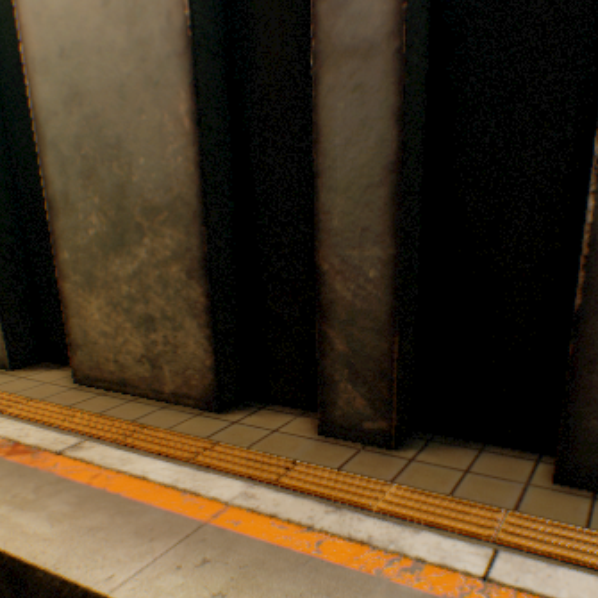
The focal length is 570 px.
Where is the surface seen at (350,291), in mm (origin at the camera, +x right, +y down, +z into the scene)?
(329, -19, 3543)

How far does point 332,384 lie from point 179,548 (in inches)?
59.2

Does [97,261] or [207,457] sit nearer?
[207,457]

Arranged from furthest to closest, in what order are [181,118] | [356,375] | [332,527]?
[181,118], [356,375], [332,527]

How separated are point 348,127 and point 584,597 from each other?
2.66m

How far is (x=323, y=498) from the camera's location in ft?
9.72

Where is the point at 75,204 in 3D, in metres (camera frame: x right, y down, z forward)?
(-1.71, -0.68, 4.73)

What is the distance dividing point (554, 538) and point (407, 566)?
739 mm

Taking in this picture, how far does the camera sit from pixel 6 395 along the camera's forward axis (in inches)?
191

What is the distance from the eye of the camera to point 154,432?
394 cm

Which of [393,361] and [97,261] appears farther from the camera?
[97,261]

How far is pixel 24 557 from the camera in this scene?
257 centimetres

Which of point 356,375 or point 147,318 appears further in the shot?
point 147,318

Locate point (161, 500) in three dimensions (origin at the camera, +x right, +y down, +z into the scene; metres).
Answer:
(-0.75, 1.12, 3.04)

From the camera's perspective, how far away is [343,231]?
3510 mm

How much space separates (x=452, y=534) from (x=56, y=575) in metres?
1.83

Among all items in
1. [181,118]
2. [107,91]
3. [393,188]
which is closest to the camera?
[393,188]

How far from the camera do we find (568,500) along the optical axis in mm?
2838

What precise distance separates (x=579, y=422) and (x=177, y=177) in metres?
3.01

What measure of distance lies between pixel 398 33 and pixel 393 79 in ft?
0.70

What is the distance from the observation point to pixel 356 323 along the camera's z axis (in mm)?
3554

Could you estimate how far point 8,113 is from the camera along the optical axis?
551 cm

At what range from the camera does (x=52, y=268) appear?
558 cm
